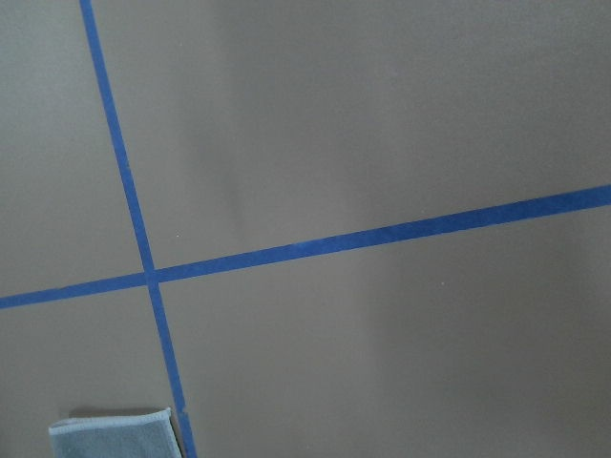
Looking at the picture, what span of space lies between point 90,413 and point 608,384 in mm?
373

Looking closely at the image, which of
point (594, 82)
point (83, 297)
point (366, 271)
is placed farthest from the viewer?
point (83, 297)

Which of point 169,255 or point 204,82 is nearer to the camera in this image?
point 204,82

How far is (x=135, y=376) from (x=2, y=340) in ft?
0.494

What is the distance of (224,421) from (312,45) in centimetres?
26.4

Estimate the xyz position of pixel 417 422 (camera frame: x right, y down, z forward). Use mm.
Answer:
(69, 120, 270)

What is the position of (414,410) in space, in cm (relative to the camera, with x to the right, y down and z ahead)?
(6.7, 11.3, 27.0)

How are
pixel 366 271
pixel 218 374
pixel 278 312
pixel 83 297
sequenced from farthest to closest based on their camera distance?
pixel 83 297, pixel 218 374, pixel 278 312, pixel 366 271

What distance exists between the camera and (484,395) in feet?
0.836

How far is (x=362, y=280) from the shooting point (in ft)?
0.895

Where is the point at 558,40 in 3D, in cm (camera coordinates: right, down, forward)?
(12.9, -9.5, 22.3)

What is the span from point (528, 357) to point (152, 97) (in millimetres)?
293

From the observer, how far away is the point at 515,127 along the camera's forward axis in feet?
0.769

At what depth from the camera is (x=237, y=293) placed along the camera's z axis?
0.305m

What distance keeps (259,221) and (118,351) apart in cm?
16.5

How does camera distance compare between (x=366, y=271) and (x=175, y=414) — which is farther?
(x=175, y=414)

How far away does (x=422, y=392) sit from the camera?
0.267 m

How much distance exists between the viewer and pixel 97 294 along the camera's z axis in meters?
0.350

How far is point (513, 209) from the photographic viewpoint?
23.9 cm

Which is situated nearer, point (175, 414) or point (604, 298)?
point (604, 298)

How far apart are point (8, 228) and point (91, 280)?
0.099 meters

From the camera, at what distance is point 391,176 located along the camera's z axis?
10.23 inches

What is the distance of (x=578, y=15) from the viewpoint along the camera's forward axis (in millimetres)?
219
